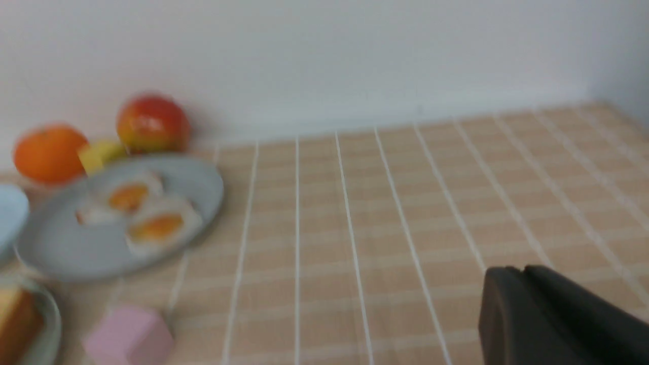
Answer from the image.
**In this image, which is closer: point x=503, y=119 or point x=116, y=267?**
point x=116, y=267

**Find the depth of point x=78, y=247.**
about 0.413 metres

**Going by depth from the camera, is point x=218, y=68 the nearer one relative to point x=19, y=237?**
no

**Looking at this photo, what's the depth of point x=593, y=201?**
about 0.395 metres

